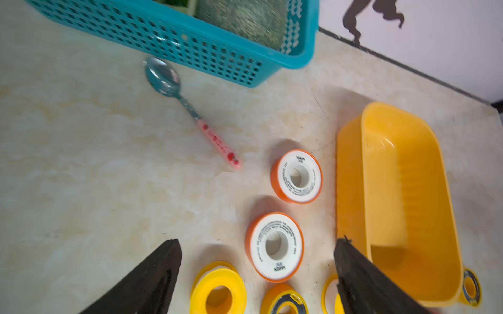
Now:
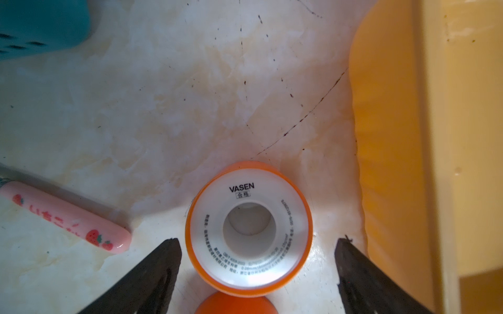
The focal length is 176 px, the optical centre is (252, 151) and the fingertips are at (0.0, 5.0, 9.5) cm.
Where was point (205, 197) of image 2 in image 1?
[287, 156]
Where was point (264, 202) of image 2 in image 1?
[307, 167]
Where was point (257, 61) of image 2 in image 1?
[307, 122]
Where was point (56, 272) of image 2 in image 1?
[193, 168]
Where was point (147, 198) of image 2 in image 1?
[251, 152]
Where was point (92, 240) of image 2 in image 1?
[229, 157]
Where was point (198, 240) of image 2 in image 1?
[280, 171]
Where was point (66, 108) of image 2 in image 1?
[233, 104]
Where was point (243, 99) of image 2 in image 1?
[299, 133]
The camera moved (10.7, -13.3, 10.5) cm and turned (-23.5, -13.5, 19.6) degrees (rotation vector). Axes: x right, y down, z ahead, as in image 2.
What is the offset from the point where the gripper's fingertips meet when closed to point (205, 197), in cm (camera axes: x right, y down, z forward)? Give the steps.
In image 1: (287, 156)
Lens distortion: small
With the camera's turn undone = (287, 156) rotated by (23.5, 13.5, -19.6) degrees = (324, 56)
Shift in y = 56 − 197 = -141 px
Pixels from centre = 56 − 151 = -95 px
Depth = (focal length × move down − pixels from centre × move ahead) / shift = (176 × (-13.3) − (-95) × 10.5) / (-141) = (-2340.8 − (-997.5)) / (-141) = -1343.3 / (-141) = 9.5 cm
Right of the camera ≈ -2.6 cm
Down from the camera ≈ 2.3 cm
From the fingertips = (right, down, depth) − fingertips = (-2.6, 2.3, 9.5) − (0.0, 5.0, 9.5) = (-2.6, -2.7, 0.0) cm
If I closed now, would that point be between the fingertips? no
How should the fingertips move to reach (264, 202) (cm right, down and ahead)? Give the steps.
In image 1: (307, 167)
Lens distortion: small
With the camera's turn undone = (307, 167) rotated by (23.5, 13.5, -19.6) degrees = (352, 59)
Shift in y = 59 − 202 = -143 px
Pixels from centre = 59 − 151 = -92 px
Depth = (focal length × move down − pixels from centre × move ahead) / shift = (176 × (-13.3) − (-92) × 10.5) / (-143) = (-2340.8 − (-966)) / (-143) = -1374.8 / (-143) = 9.6 cm
Right of the camera ≈ 0.7 cm
Down from the camera ≈ 2.6 cm
From the fingertips = (right, down, depth) − fingertips = (0.7, 2.6, 9.6) − (0.0, 5.0, 9.5) = (0.7, -2.4, 0.1) cm
If I closed now, would that point be between the fingertips? no
